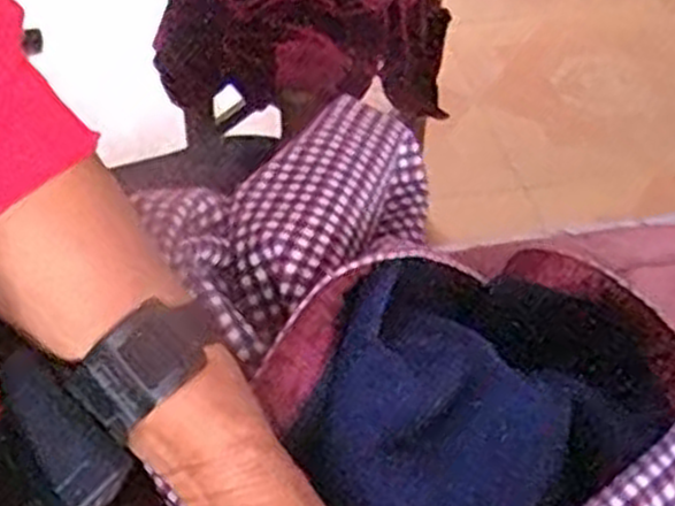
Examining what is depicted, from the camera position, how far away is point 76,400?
36.6 cm

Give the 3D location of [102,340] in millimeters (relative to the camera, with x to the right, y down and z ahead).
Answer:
(-95, 36, 365)

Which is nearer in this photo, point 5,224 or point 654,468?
point 5,224

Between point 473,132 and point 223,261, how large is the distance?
4.205ft

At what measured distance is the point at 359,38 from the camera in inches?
46.41

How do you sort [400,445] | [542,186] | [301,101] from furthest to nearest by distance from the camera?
1. [542,186]
2. [301,101]
3. [400,445]

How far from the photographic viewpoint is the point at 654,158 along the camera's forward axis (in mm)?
1662

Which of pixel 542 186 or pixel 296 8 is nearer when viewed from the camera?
pixel 296 8

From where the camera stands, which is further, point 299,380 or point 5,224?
point 299,380

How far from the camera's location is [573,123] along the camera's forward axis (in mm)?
1790

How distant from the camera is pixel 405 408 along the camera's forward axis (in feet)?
1.386

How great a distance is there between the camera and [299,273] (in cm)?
46.6

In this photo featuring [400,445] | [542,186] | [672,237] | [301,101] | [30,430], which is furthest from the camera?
[542,186]

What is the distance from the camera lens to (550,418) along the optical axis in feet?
1.441

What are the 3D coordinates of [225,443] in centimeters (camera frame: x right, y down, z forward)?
(-4.4, 7.5, 36.3)

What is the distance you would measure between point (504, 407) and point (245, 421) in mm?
133

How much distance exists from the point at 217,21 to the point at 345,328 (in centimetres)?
82.6

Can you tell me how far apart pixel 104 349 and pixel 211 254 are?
0.129 m

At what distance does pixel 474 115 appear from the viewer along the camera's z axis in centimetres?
171.6

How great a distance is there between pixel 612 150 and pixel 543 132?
0.131m

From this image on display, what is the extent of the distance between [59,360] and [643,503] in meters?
0.254

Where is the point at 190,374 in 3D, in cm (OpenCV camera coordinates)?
(-6.0, 4.9, 37.1)

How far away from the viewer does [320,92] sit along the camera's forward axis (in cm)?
113.0
